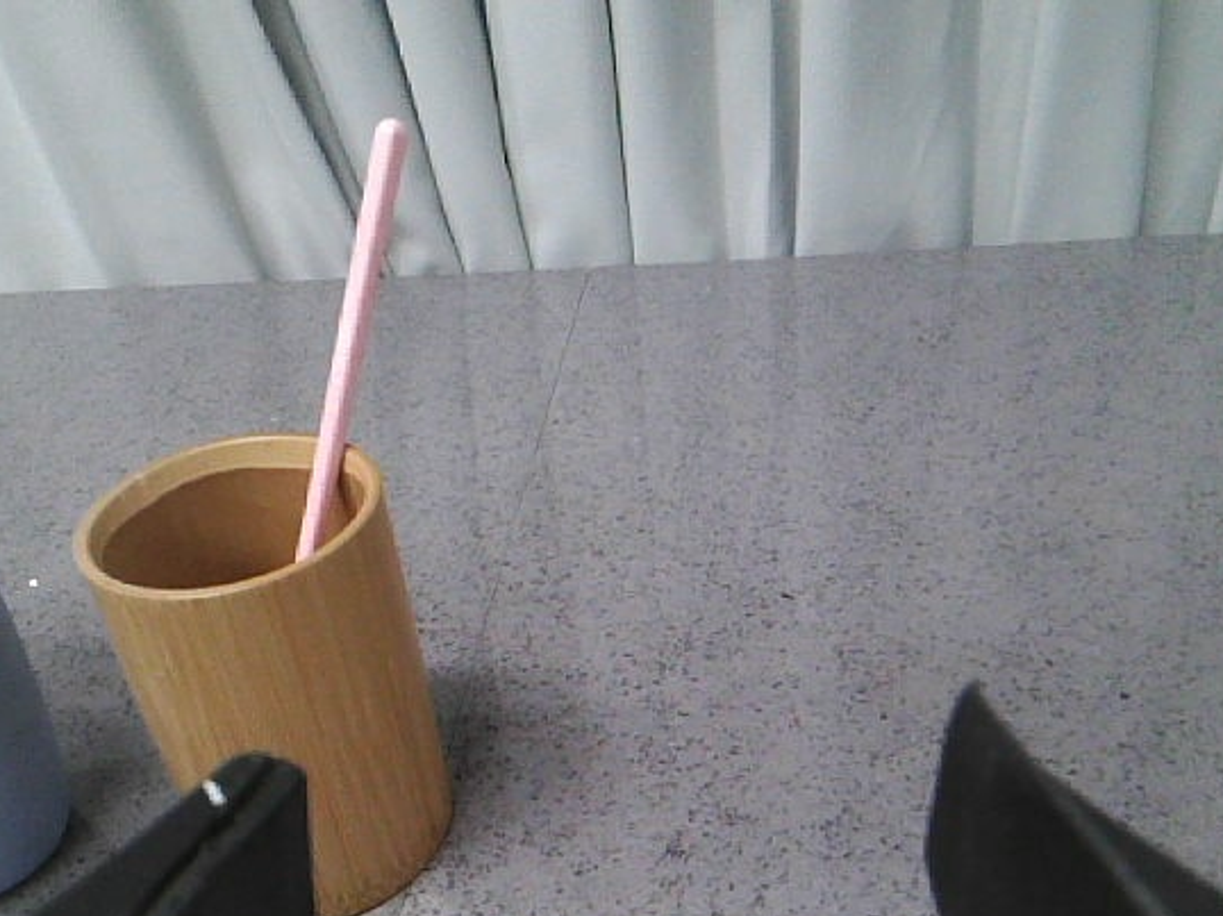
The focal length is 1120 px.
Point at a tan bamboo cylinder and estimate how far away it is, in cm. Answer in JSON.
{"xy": [251, 648], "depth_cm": 28.5}
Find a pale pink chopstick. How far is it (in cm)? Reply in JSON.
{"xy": [387, 148], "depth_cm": 30.9}
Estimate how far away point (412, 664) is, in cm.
33.2
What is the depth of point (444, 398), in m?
0.629
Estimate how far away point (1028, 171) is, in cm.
70.0
